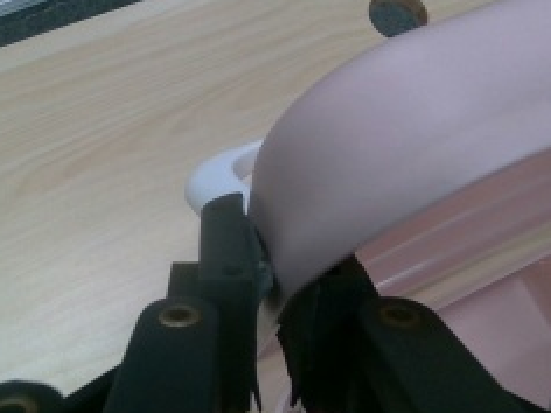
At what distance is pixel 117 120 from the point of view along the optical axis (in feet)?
1.153

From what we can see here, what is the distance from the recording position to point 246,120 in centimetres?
36.9

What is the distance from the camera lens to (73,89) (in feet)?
1.153

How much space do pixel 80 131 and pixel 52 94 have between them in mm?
36

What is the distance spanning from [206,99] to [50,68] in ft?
0.383

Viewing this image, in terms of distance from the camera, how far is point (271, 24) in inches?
15.54

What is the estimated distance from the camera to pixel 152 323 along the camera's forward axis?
69mm

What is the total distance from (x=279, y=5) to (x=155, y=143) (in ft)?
0.496

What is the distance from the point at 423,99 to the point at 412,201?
1.5cm

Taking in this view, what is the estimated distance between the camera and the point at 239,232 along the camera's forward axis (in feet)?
0.302

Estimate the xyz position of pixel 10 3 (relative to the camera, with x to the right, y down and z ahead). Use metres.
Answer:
(-0.590, -0.454, 1.060)

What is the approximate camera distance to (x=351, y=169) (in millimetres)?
75

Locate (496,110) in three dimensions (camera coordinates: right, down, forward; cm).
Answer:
(3.0, -1.3, 7.3)

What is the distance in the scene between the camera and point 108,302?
0.317m

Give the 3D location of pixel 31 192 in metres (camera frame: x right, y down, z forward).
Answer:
(-0.165, -0.009, 0.326)

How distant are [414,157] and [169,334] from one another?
0.041 meters

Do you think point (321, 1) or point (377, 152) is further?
point (321, 1)

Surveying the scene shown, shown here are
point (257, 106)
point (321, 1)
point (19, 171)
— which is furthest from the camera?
point (321, 1)

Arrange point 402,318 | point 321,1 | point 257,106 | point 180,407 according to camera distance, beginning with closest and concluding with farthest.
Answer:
1. point 180,407
2. point 402,318
3. point 257,106
4. point 321,1

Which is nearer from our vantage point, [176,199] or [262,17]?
[176,199]

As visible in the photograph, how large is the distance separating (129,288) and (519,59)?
287 mm

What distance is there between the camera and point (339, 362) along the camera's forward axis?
0.084 metres
